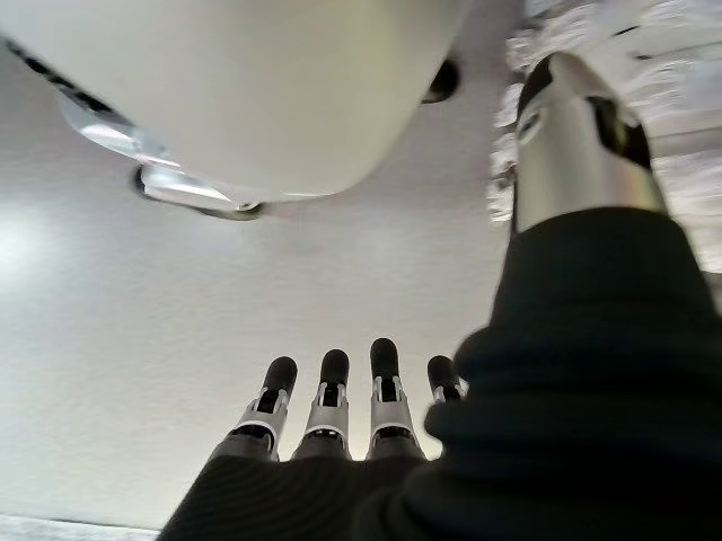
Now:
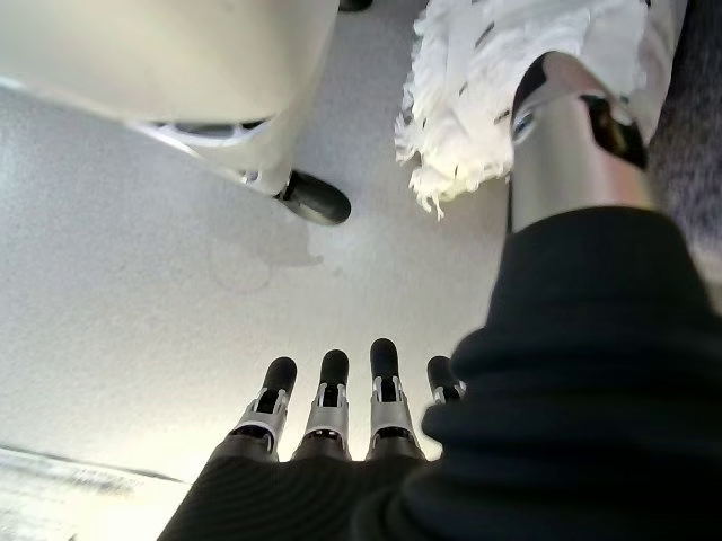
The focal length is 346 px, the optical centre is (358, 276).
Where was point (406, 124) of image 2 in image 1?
hidden
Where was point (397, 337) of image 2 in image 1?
hidden
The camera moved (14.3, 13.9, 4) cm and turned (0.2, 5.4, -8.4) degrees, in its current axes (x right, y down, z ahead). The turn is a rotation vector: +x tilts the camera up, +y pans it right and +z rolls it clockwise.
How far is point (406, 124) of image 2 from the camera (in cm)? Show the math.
Match in image 1: hidden, so can't triangulate
Depth by eye ~ 47.3 cm
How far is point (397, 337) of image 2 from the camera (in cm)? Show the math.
Match in image 1: hidden, so can't triangulate
Depth by eye ~ 51.2 cm
